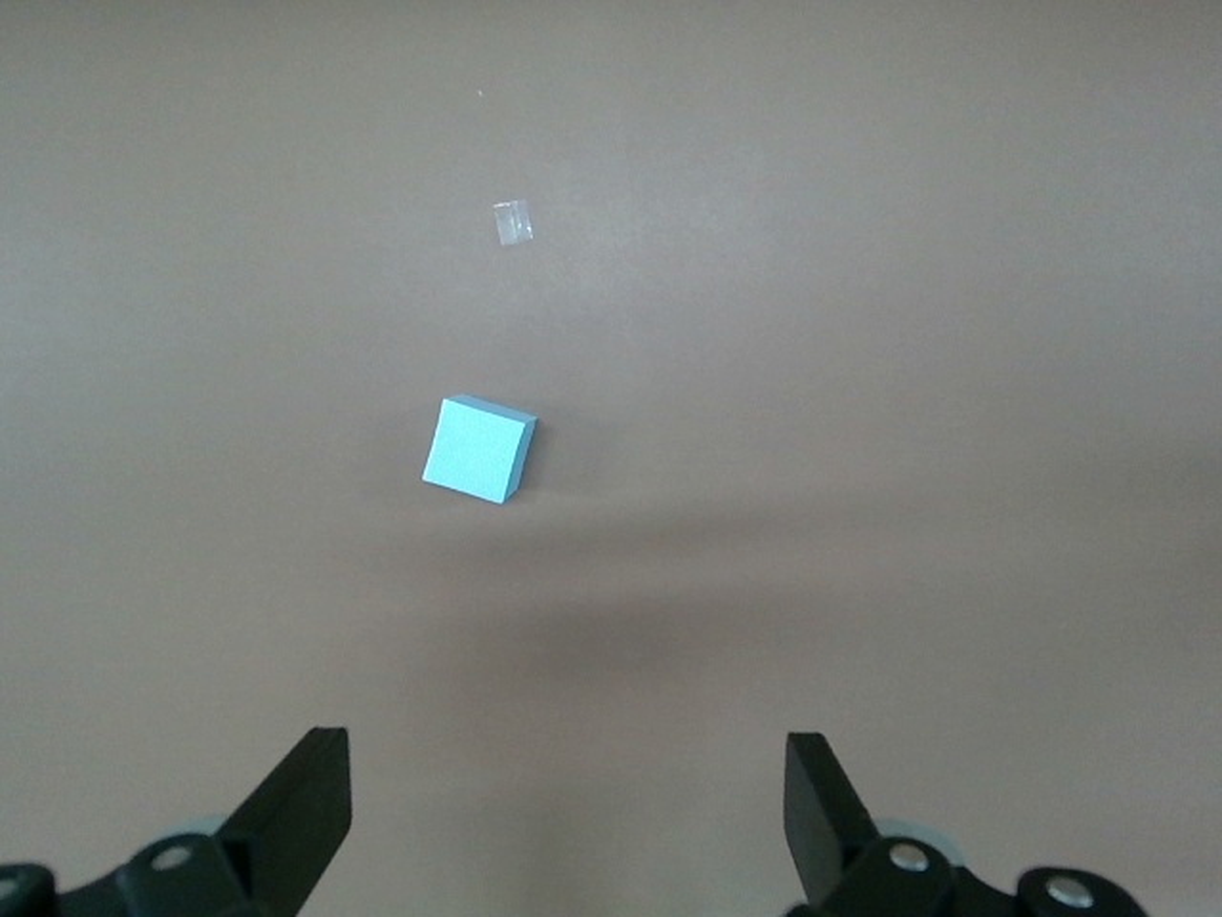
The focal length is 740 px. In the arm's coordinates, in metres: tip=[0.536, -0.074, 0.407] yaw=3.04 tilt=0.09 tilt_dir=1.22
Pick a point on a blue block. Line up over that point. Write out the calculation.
Blue block: pixel (482, 440)
Where the gripper would land: (615, 453)
Gap right in the image ≈ -0.091 m
Gap up in the image ≈ 0.020 m
Image right, in the arm's axes = (cos(yaw), sin(yaw)) = (cos(3.04), sin(3.04)) = (-0.995, 0.101)
Image up, in the arm's axes = (-sin(yaw), cos(yaw)) = (-0.101, -0.995)
Move = gap right · image right + gap up · image up = -0.091 · (-0.995, 0.101) + 0.020 · (-0.101, -0.995) = (0.089, -0.029) m
Goal = tip + move = (0.536, -0.074) + (0.089, -0.029) = (0.625, -0.103) m
Length of the move = √(0.089² + (-0.029)²) = 0.094 m
Lined up to begin with (within 0.02 m)? 0.094 ≥ 0.02, so no
